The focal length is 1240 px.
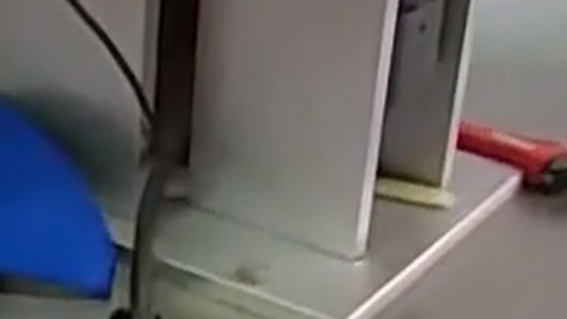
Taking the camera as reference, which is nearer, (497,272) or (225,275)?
(225,275)

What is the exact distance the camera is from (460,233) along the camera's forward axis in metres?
0.685

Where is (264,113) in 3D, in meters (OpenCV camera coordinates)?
(-0.010, -0.024, 0.645)

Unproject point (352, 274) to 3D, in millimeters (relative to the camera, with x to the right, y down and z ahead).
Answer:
(34, 56, 604)

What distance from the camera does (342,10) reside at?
1.998ft

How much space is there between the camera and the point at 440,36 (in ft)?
2.163

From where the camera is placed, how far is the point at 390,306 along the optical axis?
596mm

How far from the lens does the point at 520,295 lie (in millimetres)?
639

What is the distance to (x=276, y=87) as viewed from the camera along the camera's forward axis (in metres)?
0.638

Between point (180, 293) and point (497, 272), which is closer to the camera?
point (180, 293)

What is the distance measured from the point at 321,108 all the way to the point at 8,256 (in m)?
0.171

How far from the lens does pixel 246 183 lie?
0.652 m

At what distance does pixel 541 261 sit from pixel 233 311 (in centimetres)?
19.4

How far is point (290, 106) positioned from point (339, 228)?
6.8 centimetres

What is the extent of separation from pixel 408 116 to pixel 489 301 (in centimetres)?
11.4

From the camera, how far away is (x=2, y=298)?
22.95 inches

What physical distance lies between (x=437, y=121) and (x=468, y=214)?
59mm

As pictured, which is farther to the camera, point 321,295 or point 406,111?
point 406,111

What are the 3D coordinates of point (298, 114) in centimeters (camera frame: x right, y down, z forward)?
(0.8, -2.3, 63.5)

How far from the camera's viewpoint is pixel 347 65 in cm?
61.2
